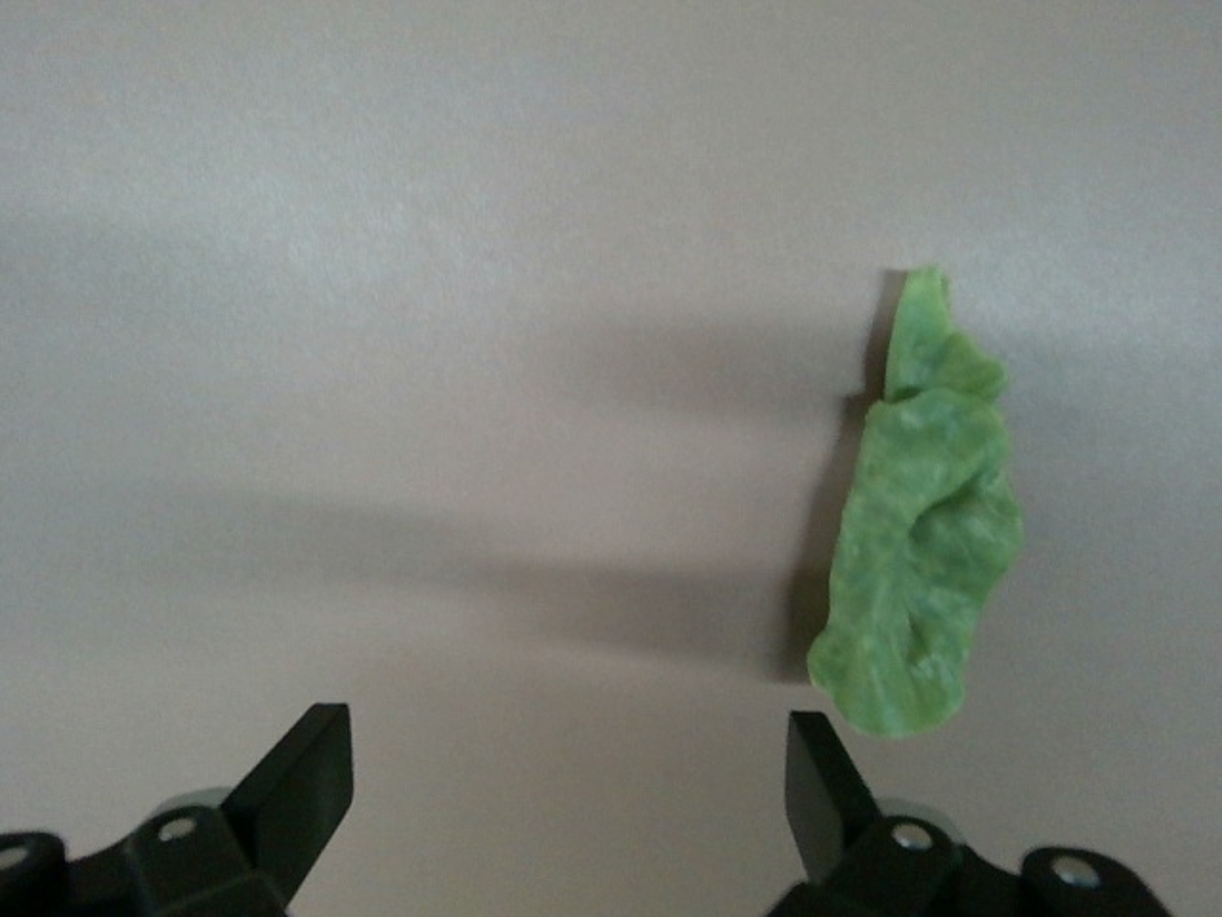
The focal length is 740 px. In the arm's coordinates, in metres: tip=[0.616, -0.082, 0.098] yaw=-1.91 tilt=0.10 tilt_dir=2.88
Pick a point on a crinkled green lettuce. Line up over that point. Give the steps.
Crinkled green lettuce: pixel (930, 526)
Where the gripper would land: (585, 586)
Offset right in the image ~ 0.118 m
Offset up in the image ~ 0.023 m
Image right, in the arm's axes = (cos(yaw), sin(yaw)) = (cos(-1.91), sin(-1.91)) = (-0.333, -0.943)
Image up, in the arm's axes = (-sin(yaw), cos(yaw)) = (0.943, -0.333)
Move = offset right * image right + offset up * image up = 0.118 * (-0.333, -0.943) + 0.023 * (0.943, -0.333) = (-0.018, -0.119) m
Target = tip + move = (0.616, -0.082) + (-0.018, -0.119) = (0.598, -0.201) m
Length of the move = sqrt((-0.018)**2 + (-0.119)**2) = 0.120 m
Lined up already (within 0.02 m)? 0.120 >= 0.02, so no
